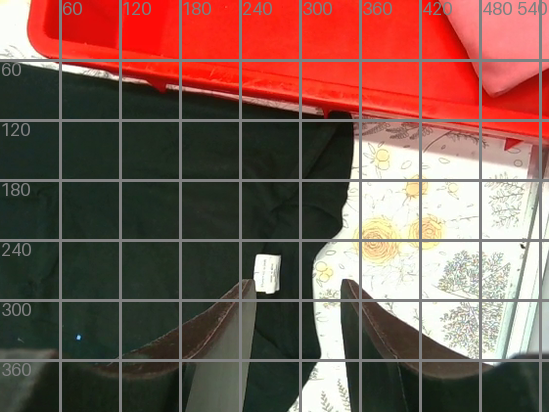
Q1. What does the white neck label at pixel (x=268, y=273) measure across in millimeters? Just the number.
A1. 21

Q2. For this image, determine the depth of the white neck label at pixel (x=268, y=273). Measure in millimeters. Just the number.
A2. 318

